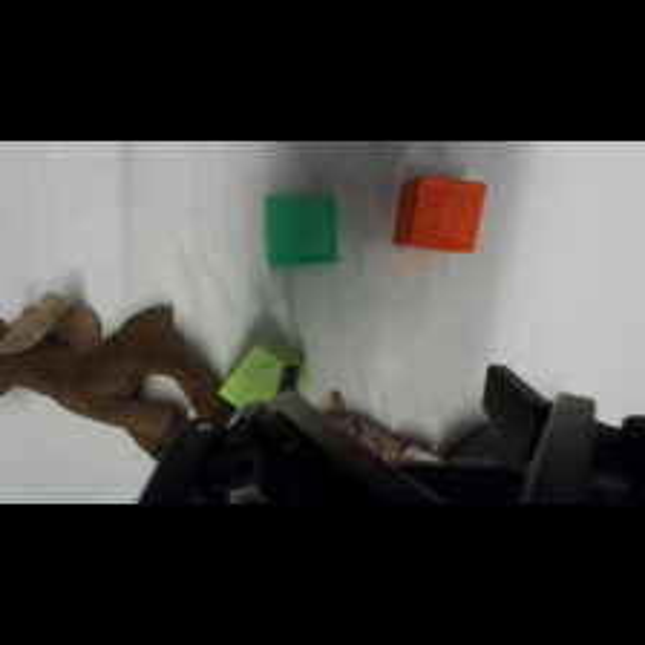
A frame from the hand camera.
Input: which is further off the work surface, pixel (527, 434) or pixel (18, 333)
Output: pixel (527, 434)
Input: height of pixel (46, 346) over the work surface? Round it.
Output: 3 cm
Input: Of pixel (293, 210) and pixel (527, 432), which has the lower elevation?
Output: pixel (293, 210)
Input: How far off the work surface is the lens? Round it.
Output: 33 cm
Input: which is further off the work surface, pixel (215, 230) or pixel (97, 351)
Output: pixel (97, 351)
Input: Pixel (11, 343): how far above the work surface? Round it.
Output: 5 cm
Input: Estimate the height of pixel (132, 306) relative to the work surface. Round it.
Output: 0 cm
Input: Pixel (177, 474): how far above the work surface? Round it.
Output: 26 cm
